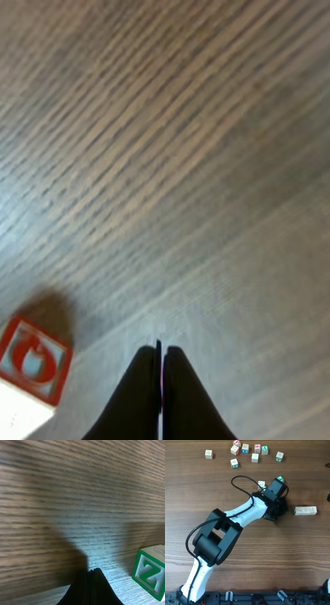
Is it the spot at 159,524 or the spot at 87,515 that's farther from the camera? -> spot at 159,524
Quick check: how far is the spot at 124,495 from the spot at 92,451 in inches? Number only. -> 1.4
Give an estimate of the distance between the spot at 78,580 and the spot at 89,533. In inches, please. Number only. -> 1.1
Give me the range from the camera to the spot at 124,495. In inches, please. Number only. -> 3.7
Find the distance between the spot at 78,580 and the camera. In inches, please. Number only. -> 2.9
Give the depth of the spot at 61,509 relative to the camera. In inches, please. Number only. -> 3.0
